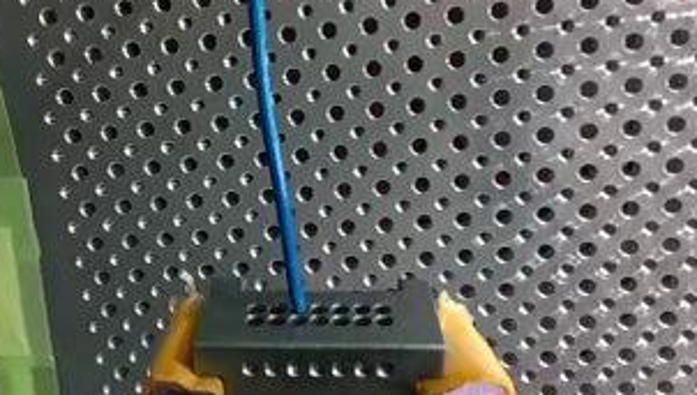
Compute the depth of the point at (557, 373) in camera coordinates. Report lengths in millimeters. about 381 millimetres
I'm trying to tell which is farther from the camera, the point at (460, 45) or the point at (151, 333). the point at (151, 333)
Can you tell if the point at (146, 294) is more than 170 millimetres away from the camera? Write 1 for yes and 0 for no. 1
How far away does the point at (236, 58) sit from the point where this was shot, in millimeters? about 349 millimetres
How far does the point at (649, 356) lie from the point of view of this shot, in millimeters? about 376 millimetres
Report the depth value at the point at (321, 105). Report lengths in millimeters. about 351 millimetres
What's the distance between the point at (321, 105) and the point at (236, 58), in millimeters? about 49 millimetres
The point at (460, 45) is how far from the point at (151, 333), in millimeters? about 231 millimetres
